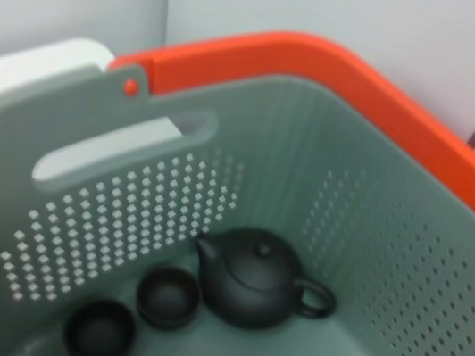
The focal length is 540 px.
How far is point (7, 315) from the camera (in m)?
0.345
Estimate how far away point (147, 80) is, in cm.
29.0
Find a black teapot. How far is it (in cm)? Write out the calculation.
Location: (254, 283)
Edges: (257, 229), (273, 325)
Apparent size = √((273 − 257)² + (325 − 229)²) = 97 px
Actual size ≈ 7.4 cm
Distance = focal length × actual size / apparent size = 540 × 7.4 / 97 = 41.2 cm
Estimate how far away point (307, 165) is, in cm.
37.9
